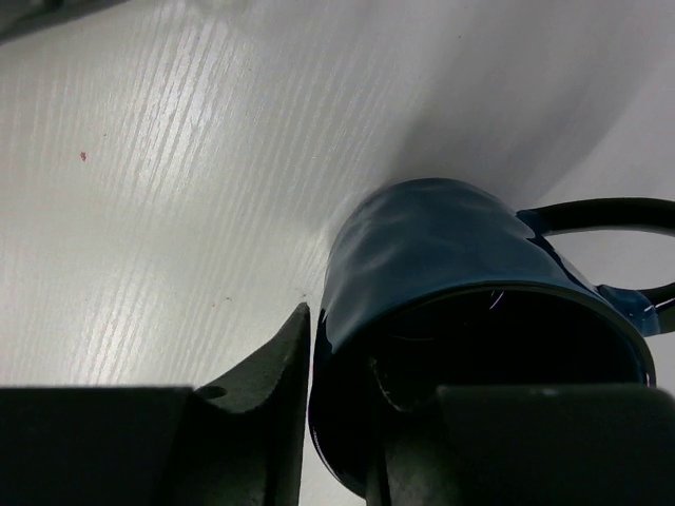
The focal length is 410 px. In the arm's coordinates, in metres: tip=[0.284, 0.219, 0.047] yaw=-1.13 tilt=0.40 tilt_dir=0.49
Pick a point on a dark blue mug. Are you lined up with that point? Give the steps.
Dark blue mug: pixel (446, 276)
Where the gripper would land: (330, 311)
Offset right in the picture: about 0.028 m
Offset up in the picture: about 0.038 m
Picture right, in the arm's axes = (cos(yaw), sin(yaw)) = (cos(-1.13), sin(-1.13)) = (0.427, -0.904)
Picture up, in the arm's axes = (-sin(yaw), cos(yaw)) = (0.904, 0.427)
Move = offset right * picture right + offset up * picture up = 0.028 * (0.427, -0.904) + 0.038 * (0.904, 0.427) = (0.046, -0.009) m
Target = tip + move = (0.284, 0.219) + (0.046, -0.009) = (0.330, 0.210) m
Distance to move = sqrt(0.046^2 + (-0.009)^2) = 0.047 m
Lined up (within 0.02 m)? 0.047 >= 0.02, so no
